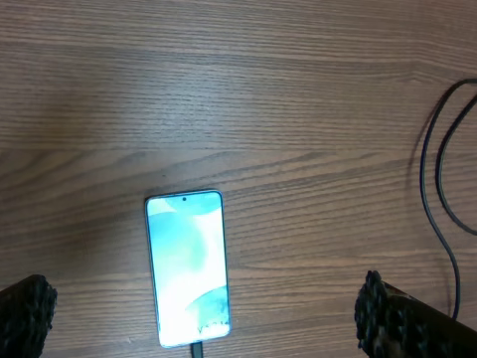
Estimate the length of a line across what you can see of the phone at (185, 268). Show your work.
True span ≈ 7.3 cm
Edge pixels: (152, 272), (226, 265)
Span in pixels = √((226 - 152)² + (272 - 265)²) = 74 px
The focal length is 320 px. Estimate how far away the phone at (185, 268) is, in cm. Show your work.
Depth = focal length · true span / span in pixels = 320 · 7.3 / 74 = 31.6 cm
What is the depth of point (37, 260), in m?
0.293
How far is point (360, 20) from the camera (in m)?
0.335
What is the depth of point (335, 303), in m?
0.379
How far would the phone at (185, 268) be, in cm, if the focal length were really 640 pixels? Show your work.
Depth = focal length · true span / span in pixels = 640 · 7.3 / 74 = 63.1 cm
